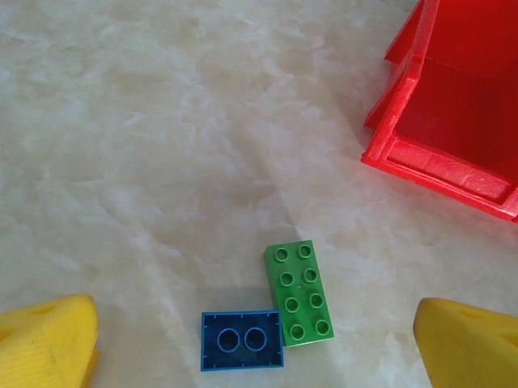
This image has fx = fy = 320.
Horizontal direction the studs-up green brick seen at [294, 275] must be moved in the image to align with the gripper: left.
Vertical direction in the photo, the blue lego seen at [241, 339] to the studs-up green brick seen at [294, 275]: up.
